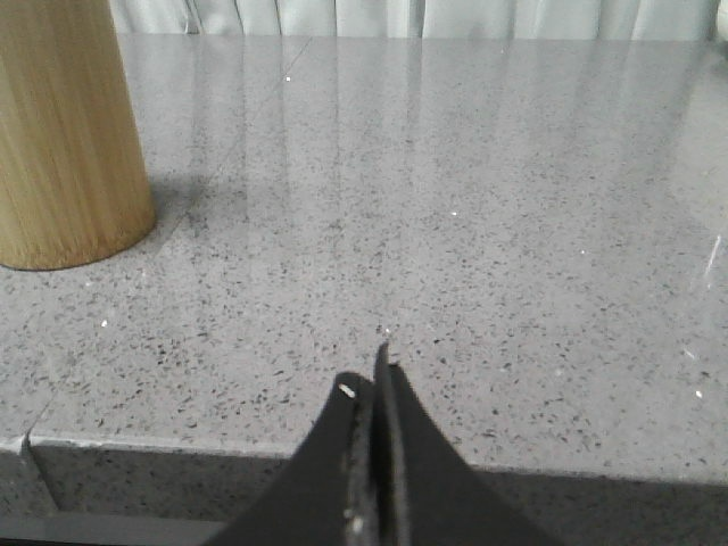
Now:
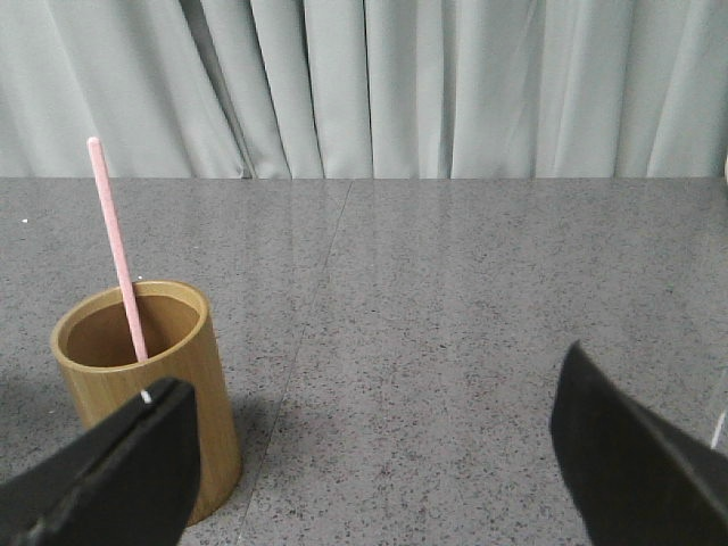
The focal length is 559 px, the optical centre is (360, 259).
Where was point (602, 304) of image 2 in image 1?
[590, 116]
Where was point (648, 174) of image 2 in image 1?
[634, 37]
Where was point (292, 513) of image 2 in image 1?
[215, 256]
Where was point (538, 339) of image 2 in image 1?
[519, 137]
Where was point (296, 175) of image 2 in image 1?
[249, 31]
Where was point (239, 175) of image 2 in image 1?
[184, 30]
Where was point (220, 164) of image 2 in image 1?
[163, 19]
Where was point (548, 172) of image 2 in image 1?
[528, 34]
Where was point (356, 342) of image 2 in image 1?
[308, 139]
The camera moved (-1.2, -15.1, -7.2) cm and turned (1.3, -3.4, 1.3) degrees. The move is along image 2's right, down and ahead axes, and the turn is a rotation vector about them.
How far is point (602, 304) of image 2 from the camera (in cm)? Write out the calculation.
Same point in image 1: (590, 116)
Lens distortion: small
Corrected for the turn = (590, 116) rotated by (-1.3, 3.4, -1.3) degrees = (625, 120)
Disparity in y = 120 − 304 = -184 px
Pixels from centre = 120 − 259 = -139 px
Depth = (focal length × move down − pixels from centre × move ahead) ÷ disparity = (559 × (-15.1) − (-139) × (-7.2)) ÷ (-184) = (-8440.9 − 1000.8) ÷ (-184) = -9441.7 ÷ (-184) = 51.3 cm
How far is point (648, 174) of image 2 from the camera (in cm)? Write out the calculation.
Same point in image 1: (634, 37)
Lens distortion: small
Corrected for the turn = (634, 37) rotated by (-1.3, 3.4, -1.3) degrees = (669, 38)
Disparity in y = 38 − 174 = -136 px
Pixels from centre = 38 − 259 = -221 px
Depth = (focal length × move down − pixels from centre × move ahead) ÷ disparity = (559 × (-15.1) − (-221) × (-7.2)) ÷ (-136) = (-8440.9 − 1591.2) ÷ (-136) = -10032.1 ÷ (-136) = 73.8 cm
